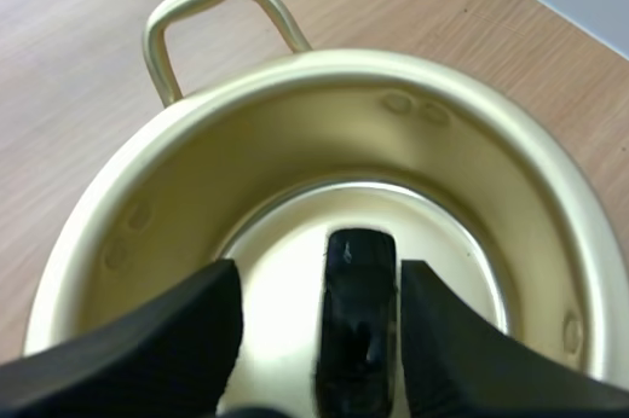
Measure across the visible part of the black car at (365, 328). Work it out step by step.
Actual size: about 1.8 cm
Edges: (321, 325), (396, 331)
Apparent size = sqrt((396 - 321)^2 + (331 - 325)^2) = 75 px
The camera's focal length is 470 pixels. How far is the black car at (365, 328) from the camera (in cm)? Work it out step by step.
Depth = focal length * actual size / apparent size = 470 * 1.8 / 75 = 11.3 cm
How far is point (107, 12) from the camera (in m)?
0.287
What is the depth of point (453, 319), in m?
0.081
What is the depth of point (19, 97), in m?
0.261
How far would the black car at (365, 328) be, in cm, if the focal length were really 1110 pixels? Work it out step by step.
Depth = focal length * actual size / apparent size = 1110 * 1.8 / 75 = 26.6 cm
